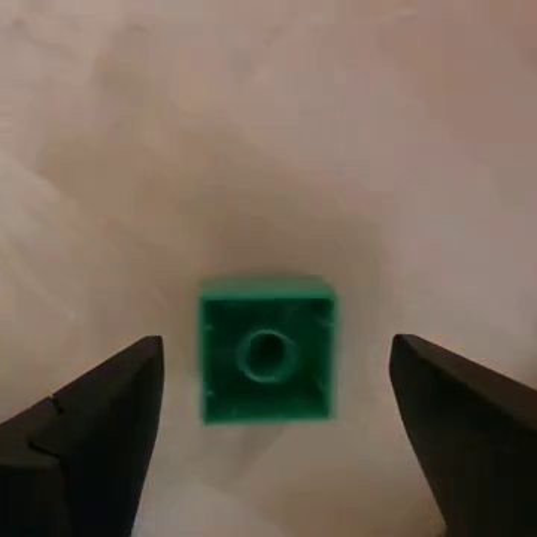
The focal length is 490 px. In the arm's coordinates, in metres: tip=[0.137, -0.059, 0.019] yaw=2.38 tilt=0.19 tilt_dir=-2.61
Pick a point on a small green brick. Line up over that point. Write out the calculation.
Small green brick: pixel (267, 354)
Where the gripper would land: (268, 335)
Gap right in the image ≈ 0.000 m
Gap up in the image ≈ -0.006 m
Image right, in the arm's axes = (cos(yaw), sin(yaw)) = (cos(2.38), sin(2.38)) = (-0.724, 0.690)
Image up, in the arm's axes = (-sin(yaw), cos(yaw)) = (-0.690, -0.724)
Move = gap right × image right + gap up × image up = 0.000 × (-0.724, 0.690) + (-0.006) × (-0.690, -0.724) = (0.004, 0.004) m
Goal = tip + move = (0.137, -0.059) + (0.004, 0.004) = (0.141, -0.055) m
Distance to move = √(0.004² + 0.004²) = 0.006 m
Lined up to begin with (within 0.02 m)? 0.006 < 0.02, so yes
